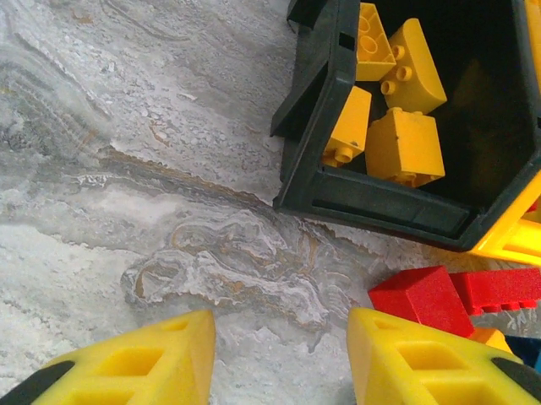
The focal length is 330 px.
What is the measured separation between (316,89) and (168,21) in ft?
0.363

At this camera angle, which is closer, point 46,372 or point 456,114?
point 46,372

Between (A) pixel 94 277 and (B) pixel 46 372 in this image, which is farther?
(A) pixel 94 277

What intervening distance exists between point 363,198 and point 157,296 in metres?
0.108

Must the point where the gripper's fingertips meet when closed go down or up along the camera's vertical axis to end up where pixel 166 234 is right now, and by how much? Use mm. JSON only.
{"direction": "up", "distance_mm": 19}

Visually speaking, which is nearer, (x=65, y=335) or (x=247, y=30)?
(x=65, y=335)

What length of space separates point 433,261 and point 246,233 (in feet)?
0.421

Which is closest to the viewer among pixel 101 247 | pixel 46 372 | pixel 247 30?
pixel 46 372

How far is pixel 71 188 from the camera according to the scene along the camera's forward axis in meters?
0.151

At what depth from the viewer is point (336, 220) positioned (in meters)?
0.164

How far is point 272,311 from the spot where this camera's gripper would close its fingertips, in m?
0.080

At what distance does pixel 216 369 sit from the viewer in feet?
0.502

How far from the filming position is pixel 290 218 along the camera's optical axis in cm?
18.8

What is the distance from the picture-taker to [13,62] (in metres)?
0.157

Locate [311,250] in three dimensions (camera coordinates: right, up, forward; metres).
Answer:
(0.021, -0.027, 0.187)

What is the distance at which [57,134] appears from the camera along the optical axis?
155 mm

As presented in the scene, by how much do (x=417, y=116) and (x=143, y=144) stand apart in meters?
0.157

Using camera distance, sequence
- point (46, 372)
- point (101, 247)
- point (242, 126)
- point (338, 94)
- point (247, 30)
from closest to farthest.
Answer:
1. point (46, 372)
2. point (338, 94)
3. point (101, 247)
4. point (242, 126)
5. point (247, 30)

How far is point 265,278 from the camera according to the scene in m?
0.173

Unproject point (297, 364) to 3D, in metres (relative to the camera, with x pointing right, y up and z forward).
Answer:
(0.012, -0.082, 0.167)

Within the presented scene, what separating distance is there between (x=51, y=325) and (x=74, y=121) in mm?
93

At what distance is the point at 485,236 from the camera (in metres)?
0.183

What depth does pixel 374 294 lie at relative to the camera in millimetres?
189

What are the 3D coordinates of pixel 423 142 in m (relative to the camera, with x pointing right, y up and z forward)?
(0.087, 0.036, 0.193)

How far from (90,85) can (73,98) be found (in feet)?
0.035

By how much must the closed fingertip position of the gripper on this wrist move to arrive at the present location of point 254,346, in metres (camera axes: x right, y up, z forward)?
(-0.011, -0.035, 0.069)

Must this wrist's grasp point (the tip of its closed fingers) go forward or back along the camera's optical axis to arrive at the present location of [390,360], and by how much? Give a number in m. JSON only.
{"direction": "back", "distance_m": 0.031}
